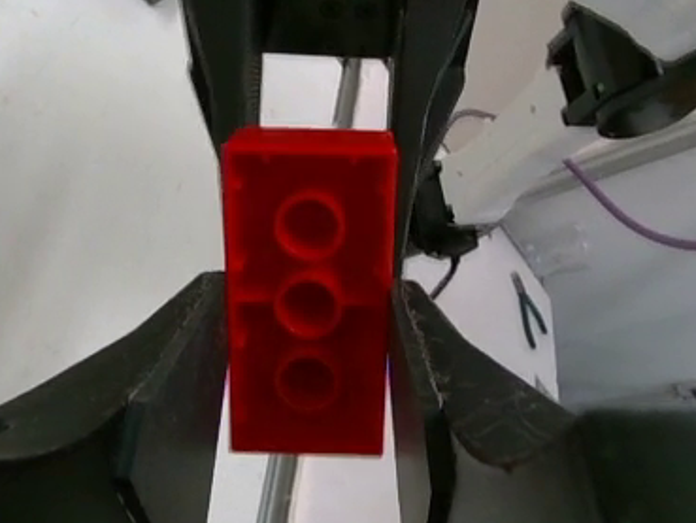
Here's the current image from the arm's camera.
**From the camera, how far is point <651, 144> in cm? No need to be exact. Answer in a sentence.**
The distance between the lens and point <651, 144> is 104 cm.

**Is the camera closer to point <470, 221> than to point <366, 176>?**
No.

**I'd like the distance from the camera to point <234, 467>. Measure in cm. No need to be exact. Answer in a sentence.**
Point <234, 467> lies at roughly 53 cm from the camera.

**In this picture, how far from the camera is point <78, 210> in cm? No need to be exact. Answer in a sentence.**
In this image, the depth of point <78, 210> is roughly 48 cm.

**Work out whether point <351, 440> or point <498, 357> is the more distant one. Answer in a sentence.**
Comparing point <498, 357> and point <351, 440>, the more distant object is point <498, 357>.

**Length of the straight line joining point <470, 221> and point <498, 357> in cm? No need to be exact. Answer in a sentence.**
A string stretched from point <470, 221> to point <498, 357> would measure 39 cm.

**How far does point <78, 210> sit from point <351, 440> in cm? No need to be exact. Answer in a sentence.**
The real-world distance between point <351, 440> and point <78, 210> is approximately 37 cm.

